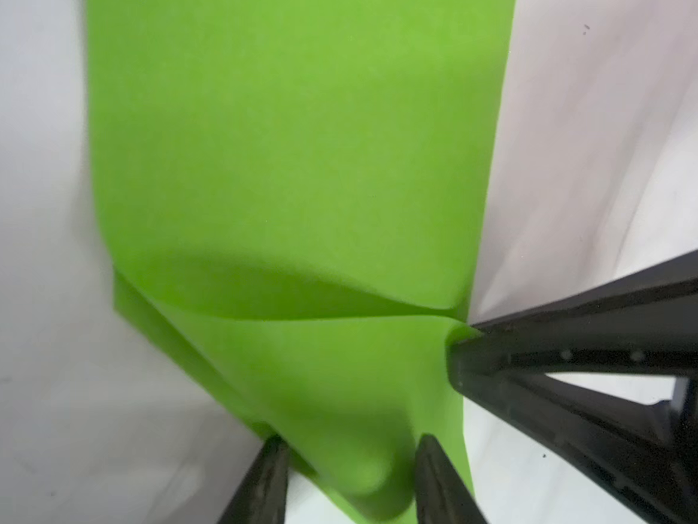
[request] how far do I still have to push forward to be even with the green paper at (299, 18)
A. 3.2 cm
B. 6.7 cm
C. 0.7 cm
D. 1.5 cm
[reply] A
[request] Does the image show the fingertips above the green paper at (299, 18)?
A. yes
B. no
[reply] B
